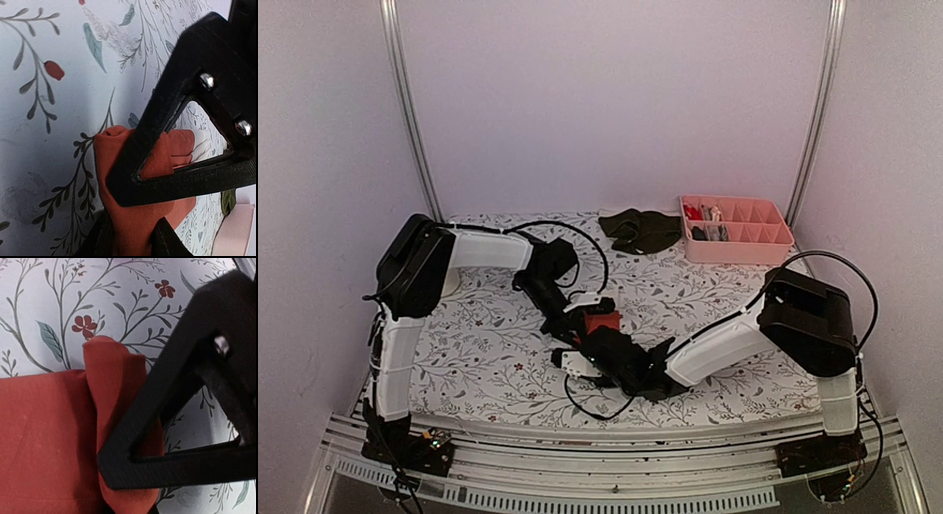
How far forward, along the gripper's axis, is the rust-red underwear at (18, 440) from the tips of the jaws (meters)?
Answer: 0.007 m in the pointing direction.
Figure out whether the rust-red underwear at (18, 440) lies left or right of the hand.
Answer: Left.
